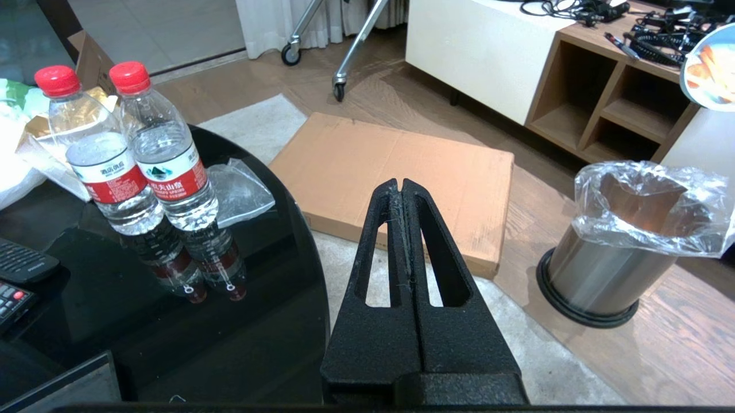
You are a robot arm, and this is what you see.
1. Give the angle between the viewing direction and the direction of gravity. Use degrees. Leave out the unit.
46
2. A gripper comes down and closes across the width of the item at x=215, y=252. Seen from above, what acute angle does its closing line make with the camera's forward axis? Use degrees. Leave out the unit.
51
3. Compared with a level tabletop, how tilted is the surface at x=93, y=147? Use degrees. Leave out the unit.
78
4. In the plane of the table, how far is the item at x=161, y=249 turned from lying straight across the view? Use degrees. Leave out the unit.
42
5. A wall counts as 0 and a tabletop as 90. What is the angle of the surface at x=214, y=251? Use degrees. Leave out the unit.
86
